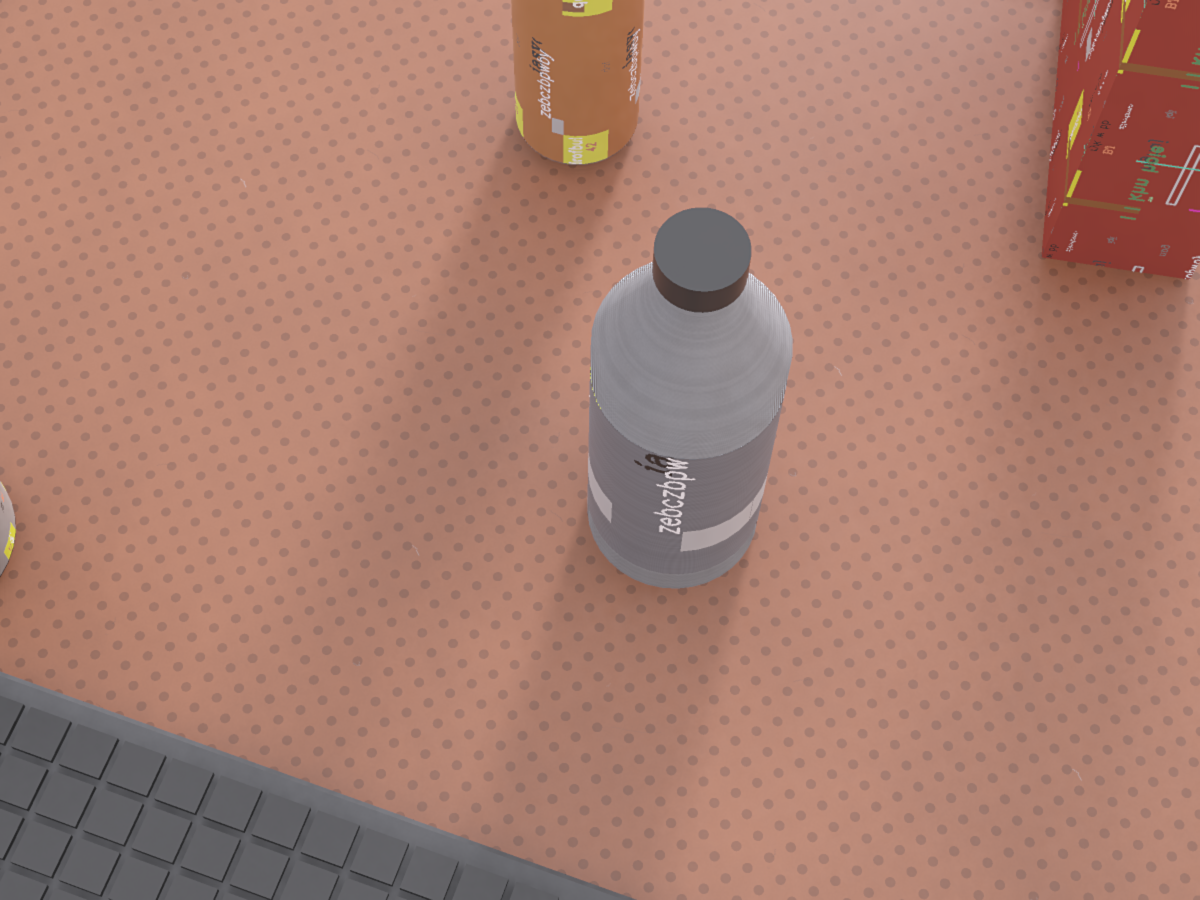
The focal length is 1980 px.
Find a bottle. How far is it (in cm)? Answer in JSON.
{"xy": [684, 404], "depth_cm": 63.6}
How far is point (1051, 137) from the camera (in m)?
0.858
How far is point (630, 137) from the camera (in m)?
0.850
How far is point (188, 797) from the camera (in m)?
0.710
